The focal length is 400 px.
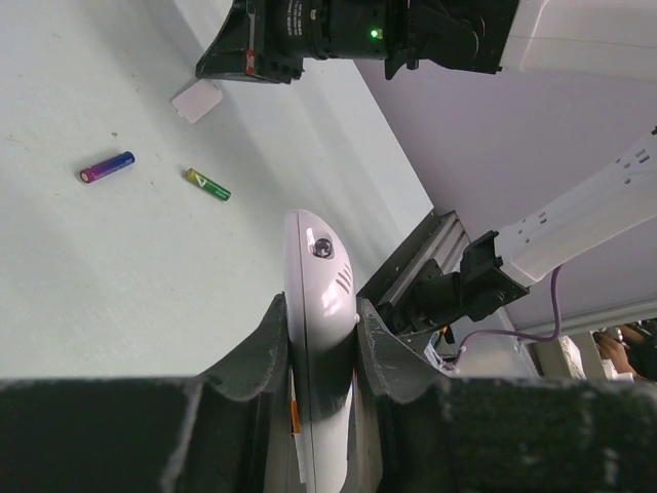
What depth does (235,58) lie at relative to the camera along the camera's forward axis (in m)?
0.38

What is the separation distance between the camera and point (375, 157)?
0.66m

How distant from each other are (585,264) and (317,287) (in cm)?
78.7

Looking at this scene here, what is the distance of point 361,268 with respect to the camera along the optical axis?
1.692 feet

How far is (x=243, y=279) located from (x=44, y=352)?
0.16m

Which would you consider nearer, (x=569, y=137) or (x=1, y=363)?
(x=1, y=363)

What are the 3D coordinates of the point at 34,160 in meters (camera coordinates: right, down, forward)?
(-0.201, -0.060, 0.268)

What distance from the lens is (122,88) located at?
1.117ft

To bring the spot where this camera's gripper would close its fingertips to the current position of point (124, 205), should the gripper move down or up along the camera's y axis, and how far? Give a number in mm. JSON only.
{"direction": "up", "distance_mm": 51}

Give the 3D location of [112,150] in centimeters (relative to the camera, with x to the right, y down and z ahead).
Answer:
(-17.3, -7.8, 31.3)

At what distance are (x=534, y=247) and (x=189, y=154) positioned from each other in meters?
0.37

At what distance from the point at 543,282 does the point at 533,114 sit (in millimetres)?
323

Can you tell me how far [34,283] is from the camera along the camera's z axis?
24.3 cm

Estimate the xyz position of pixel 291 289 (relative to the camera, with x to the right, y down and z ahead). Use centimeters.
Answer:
(-1.1, 1.0, 10.4)

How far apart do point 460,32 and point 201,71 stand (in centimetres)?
25.1

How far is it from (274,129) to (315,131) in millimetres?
85

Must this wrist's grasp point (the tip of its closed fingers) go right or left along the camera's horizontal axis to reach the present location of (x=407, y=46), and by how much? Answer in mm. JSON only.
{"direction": "right", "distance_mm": 60}

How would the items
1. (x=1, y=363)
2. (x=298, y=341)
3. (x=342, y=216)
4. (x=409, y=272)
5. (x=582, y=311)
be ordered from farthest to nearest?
(x=582, y=311) > (x=409, y=272) > (x=342, y=216) > (x=1, y=363) > (x=298, y=341)

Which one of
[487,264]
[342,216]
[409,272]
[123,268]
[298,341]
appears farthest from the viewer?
[409,272]

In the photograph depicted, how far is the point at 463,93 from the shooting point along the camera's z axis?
73.1 cm

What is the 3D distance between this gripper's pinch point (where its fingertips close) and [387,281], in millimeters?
418

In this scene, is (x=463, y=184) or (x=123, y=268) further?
(x=463, y=184)

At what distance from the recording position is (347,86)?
0.67 metres

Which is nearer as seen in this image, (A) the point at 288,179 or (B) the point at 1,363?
(B) the point at 1,363

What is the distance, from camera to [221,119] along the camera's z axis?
417mm

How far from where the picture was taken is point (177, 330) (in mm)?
301

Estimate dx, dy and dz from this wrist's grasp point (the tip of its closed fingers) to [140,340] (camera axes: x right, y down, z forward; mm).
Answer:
(-132, 46, 129)
